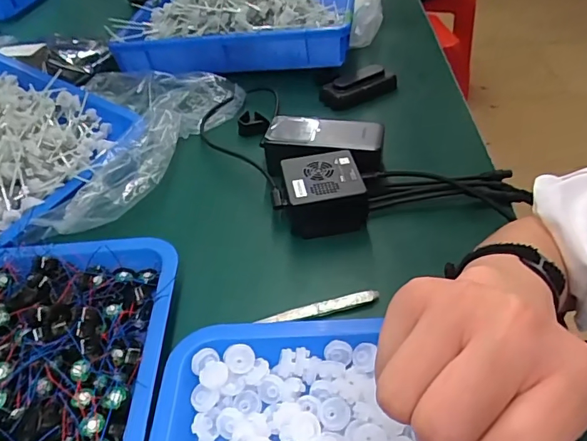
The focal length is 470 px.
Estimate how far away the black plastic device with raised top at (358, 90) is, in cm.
66.5
